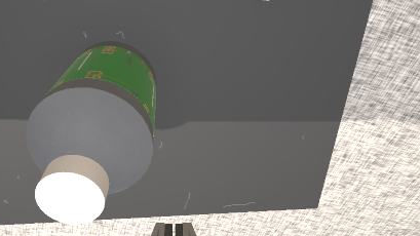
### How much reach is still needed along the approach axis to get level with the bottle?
2.4 inches.

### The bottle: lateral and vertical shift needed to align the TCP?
Left: 1.5 inches; up: 0.0 inches.

